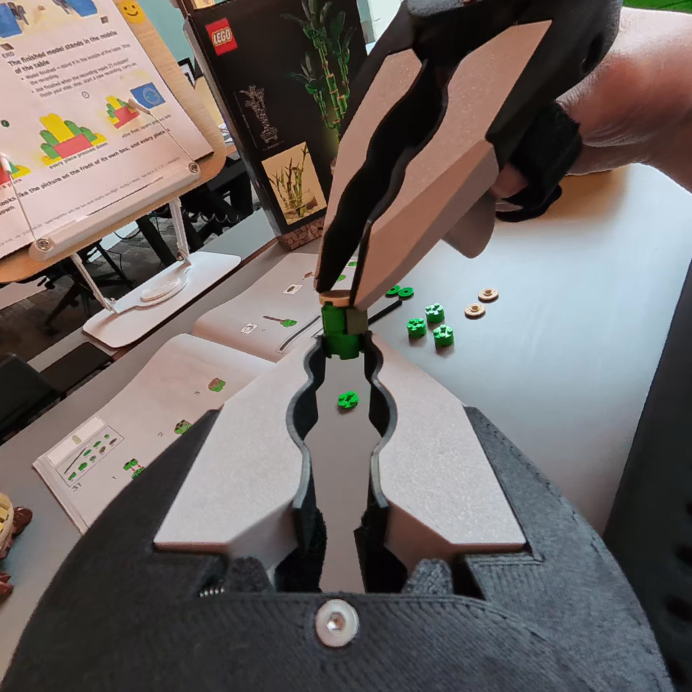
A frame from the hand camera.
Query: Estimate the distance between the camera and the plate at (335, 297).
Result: ~135 mm.
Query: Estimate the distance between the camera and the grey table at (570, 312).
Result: ~289 mm.
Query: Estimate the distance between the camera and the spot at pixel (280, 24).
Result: ~430 mm.
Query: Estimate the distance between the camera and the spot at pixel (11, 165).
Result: ~380 mm.
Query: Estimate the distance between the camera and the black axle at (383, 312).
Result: ~357 mm.
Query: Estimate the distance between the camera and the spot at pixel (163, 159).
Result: ~460 mm.
